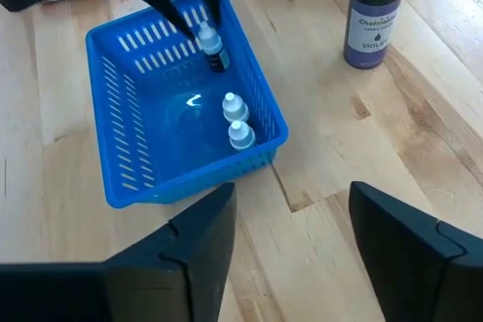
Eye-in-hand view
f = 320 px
[request] Would you agree or disagree that, from the camera's view, the purple-labelled bottle seen at (372,45) is not on the gripper's right?
[reply] disagree
[request] Which half of the photo would you search to find the purple-labelled bottle seen at (372,45), right or left?
[reply] right
